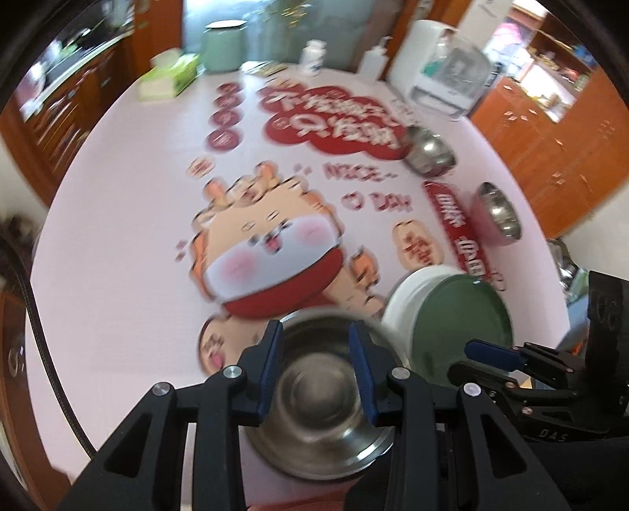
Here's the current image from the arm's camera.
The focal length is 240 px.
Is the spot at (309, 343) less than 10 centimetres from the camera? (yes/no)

No

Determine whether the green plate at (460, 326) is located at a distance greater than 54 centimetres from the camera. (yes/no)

No

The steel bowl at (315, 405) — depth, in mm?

206 millimetres

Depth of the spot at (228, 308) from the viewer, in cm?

22.6 centimetres

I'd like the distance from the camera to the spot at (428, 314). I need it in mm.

233 millimetres

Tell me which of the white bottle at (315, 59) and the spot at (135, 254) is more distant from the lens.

The white bottle at (315, 59)

